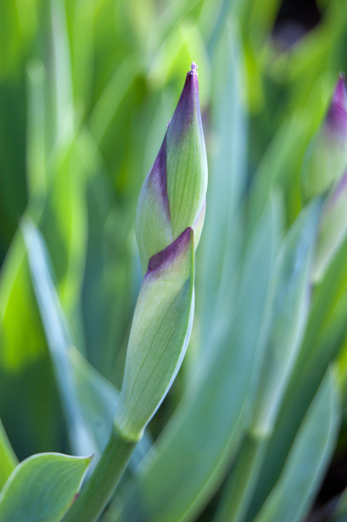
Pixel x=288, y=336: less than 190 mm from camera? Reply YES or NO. NO.
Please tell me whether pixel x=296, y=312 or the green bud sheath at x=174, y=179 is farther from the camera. Pixel x=296, y=312 is more distant.
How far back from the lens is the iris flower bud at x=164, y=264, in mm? Estimated at 183 mm.
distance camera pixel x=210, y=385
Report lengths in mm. Somewhere near 272 mm.
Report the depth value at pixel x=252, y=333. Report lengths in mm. Roughly 272 mm.
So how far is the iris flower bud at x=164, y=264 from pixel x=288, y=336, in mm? Approximately 88 mm.
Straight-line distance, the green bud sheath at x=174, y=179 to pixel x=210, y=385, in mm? roughly 113 mm
